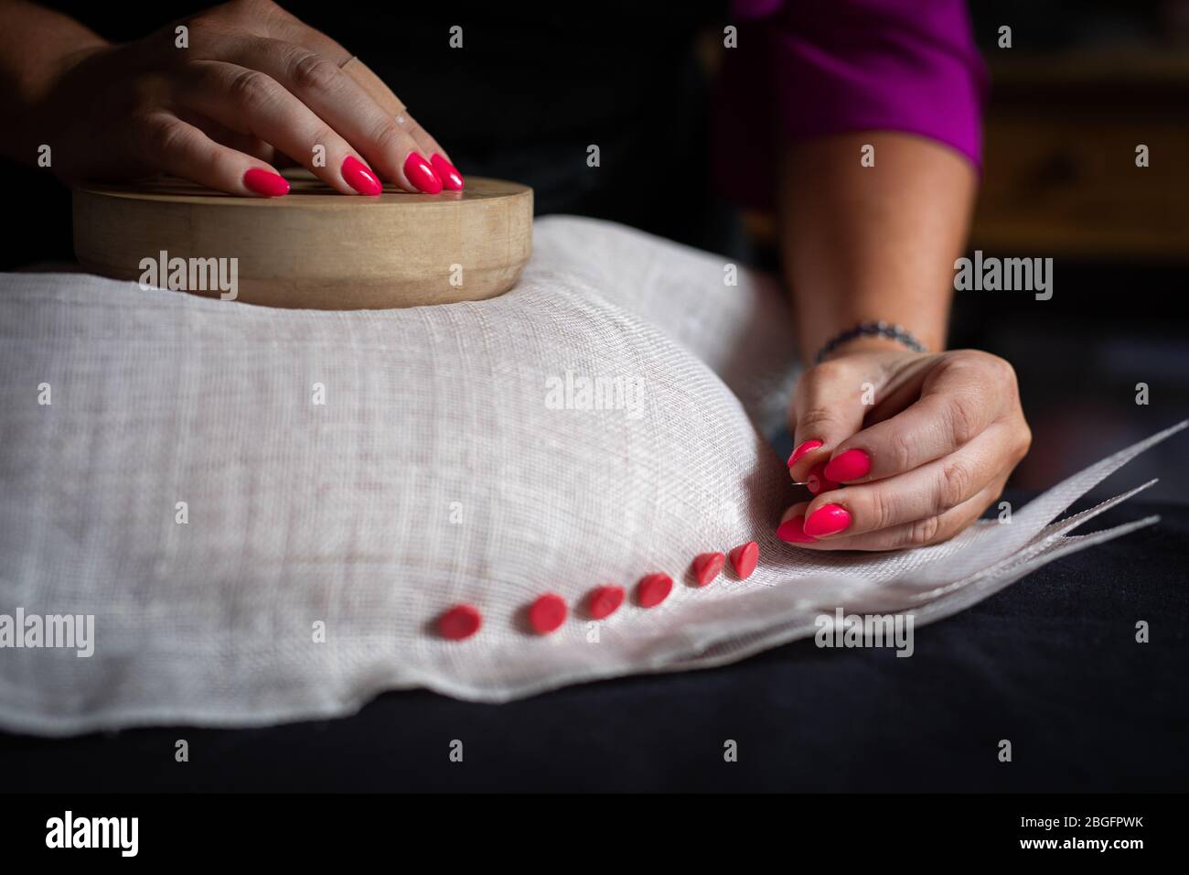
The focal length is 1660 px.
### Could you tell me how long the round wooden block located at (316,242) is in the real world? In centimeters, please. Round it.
It's about 16 centimeters long.

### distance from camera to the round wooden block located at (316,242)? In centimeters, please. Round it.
Estimated at 57 centimeters.

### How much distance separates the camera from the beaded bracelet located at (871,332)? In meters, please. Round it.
It's about 0.73 meters away.

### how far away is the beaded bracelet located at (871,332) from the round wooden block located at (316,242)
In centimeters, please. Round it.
Roughly 27 centimeters in a straight line.

